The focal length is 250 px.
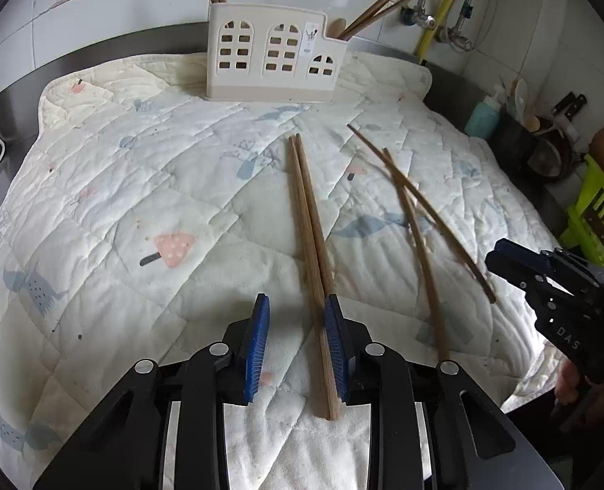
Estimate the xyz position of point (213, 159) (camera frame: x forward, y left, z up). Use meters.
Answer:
(0.201, 0.078, 0.074)

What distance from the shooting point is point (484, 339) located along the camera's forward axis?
0.457 ft

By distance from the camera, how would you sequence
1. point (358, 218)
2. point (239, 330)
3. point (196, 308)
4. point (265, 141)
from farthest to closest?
point (265, 141)
point (358, 218)
point (196, 308)
point (239, 330)

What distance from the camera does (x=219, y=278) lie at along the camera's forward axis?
13.8 centimetres

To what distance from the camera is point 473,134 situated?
449mm

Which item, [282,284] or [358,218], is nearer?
[282,284]

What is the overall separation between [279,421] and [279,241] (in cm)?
10.8

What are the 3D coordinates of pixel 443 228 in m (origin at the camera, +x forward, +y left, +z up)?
(0.201, -0.127, 0.014)

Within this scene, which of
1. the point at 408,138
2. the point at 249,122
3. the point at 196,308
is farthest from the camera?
the point at 408,138

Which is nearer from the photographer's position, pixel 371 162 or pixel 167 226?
pixel 167 226

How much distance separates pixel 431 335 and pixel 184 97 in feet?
1.294

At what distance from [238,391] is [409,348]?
0.362ft

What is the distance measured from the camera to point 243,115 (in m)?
0.266

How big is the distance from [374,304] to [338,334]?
0.066 metres

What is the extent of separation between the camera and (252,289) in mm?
138

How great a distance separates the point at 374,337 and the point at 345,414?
4.8cm

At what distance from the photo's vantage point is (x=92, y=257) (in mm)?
123

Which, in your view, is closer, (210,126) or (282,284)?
(282,284)

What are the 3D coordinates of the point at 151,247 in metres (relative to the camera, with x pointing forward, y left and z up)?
(0.138, 0.095, -0.002)

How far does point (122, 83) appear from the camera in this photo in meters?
0.246

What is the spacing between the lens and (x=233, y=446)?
8.5 centimetres

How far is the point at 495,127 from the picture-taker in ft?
1.326

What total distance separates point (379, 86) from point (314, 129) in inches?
11.31
